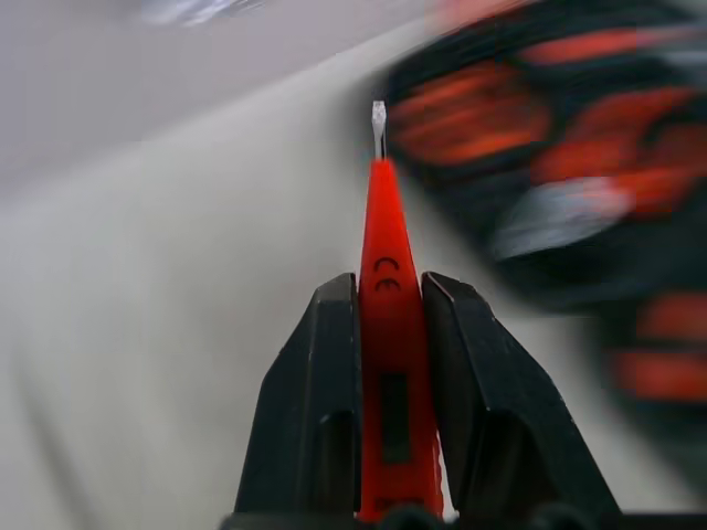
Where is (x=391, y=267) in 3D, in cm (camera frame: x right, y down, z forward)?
(0.8, 0.0, 9.0)

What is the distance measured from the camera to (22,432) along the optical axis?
0.133 m

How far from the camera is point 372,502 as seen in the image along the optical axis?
7.5cm

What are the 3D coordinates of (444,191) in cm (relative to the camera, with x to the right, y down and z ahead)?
(3.7, -3.0, 17.6)

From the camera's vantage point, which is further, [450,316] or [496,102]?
[496,102]

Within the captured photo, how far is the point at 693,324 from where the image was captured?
0.498 feet

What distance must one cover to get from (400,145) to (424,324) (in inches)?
4.70

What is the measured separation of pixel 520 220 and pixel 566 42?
105 mm

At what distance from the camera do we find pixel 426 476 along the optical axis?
75 mm

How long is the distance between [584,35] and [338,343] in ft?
0.723

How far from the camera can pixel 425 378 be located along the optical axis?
0.260 feet

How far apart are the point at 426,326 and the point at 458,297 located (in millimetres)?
11

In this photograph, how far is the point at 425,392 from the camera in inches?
3.09

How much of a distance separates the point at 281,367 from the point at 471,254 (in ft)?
0.383

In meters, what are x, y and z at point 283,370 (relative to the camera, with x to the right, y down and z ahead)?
(-0.011, 0.016, 0.066)

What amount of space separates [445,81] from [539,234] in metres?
0.086

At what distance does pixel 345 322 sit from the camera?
73 mm

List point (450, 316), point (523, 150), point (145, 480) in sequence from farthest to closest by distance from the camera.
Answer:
point (523, 150)
point (145, 480)
point (450, 316)

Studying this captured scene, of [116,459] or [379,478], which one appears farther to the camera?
[116,459]

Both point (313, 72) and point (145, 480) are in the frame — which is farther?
point (313, 72)

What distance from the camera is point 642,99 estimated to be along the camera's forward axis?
0.191 meters

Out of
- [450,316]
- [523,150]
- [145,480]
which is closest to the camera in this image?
[450,316]

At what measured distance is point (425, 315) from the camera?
3.47 inches
